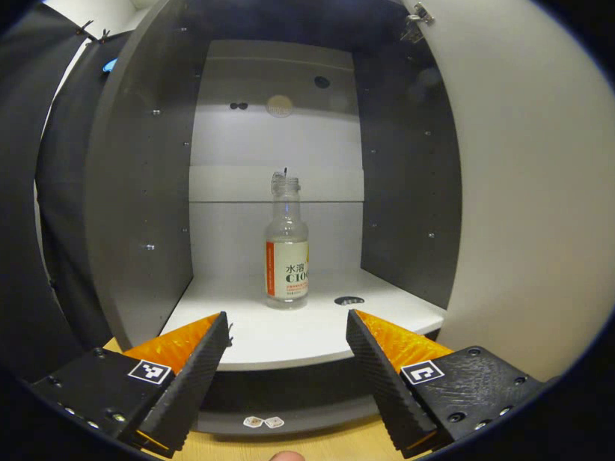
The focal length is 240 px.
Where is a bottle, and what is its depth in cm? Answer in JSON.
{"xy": [285, 233], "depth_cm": 29.0}
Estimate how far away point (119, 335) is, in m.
0.124
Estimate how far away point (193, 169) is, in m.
0.396
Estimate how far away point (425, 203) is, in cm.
29.2
